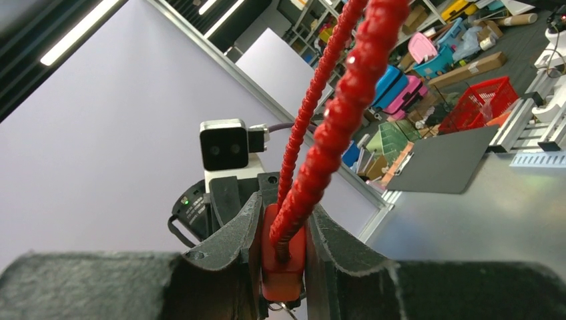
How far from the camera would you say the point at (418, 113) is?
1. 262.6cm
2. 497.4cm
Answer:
1. 262.6cm
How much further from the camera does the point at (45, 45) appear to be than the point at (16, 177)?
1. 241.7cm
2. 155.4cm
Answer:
2. 155.4cm
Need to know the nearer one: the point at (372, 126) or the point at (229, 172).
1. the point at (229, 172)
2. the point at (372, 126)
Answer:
1. the point at (229, 172)
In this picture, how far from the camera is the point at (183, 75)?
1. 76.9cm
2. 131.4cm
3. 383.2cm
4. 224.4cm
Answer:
1. 76.9cm
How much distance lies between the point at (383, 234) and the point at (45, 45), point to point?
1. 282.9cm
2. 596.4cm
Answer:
1. 282.9cm
